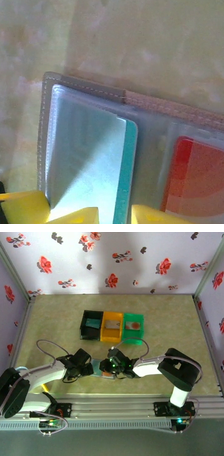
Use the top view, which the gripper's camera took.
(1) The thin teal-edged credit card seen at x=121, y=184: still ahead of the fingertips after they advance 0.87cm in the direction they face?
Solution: Yes.
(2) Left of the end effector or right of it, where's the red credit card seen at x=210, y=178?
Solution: Pretty sure it's right.
